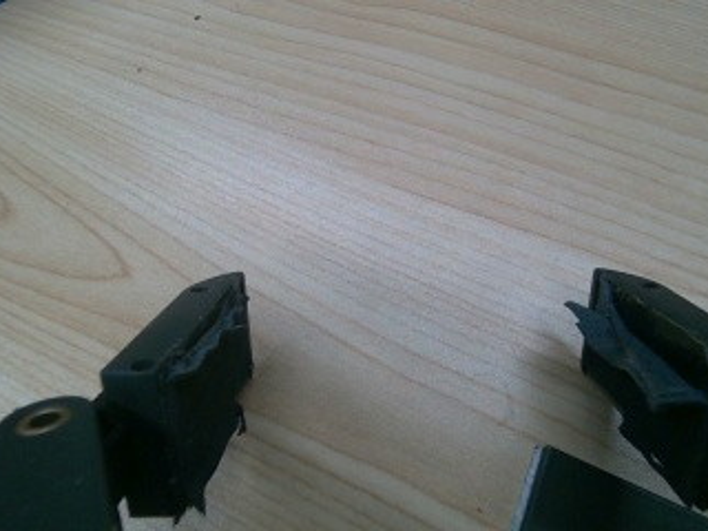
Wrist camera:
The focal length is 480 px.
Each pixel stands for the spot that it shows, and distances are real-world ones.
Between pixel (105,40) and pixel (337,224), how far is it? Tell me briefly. approx 4.4 inches
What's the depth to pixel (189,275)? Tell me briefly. Roughly 4.6 inches.
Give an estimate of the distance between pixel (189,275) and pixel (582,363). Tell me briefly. Looks like 3.6 inches.
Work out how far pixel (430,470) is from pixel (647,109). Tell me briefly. About 4.9 inches.
